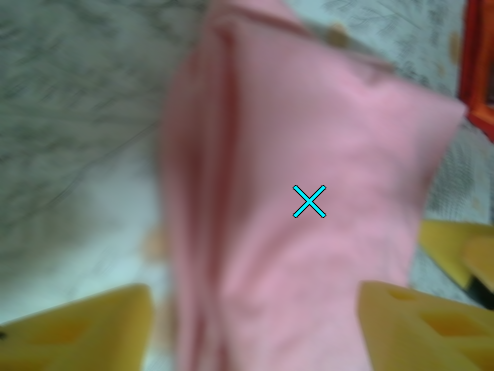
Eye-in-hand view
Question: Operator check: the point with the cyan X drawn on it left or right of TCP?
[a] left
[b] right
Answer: b

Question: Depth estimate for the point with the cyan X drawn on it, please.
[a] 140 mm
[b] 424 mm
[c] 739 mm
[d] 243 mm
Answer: a

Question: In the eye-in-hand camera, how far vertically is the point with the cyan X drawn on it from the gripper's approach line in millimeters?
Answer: 4 mm up

